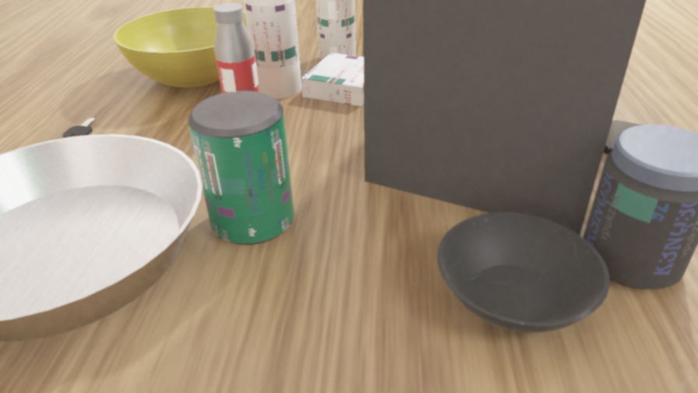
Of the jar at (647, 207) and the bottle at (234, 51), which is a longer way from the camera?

the bottle

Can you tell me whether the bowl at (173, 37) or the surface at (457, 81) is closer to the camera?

the surface at (457, 81)

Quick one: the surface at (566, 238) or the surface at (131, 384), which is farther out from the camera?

the surface at (566, 238)

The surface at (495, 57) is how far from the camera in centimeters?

41.2 cm

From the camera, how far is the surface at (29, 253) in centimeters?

45.4 cm

